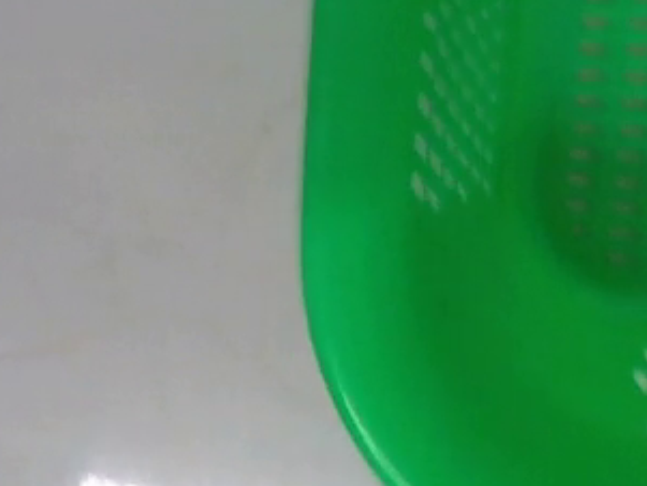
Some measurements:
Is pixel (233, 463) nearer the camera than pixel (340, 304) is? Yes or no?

No

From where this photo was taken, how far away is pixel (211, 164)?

Somewhere near 0.243 m.

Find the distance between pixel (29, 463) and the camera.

Its depth is about 0.268 m.

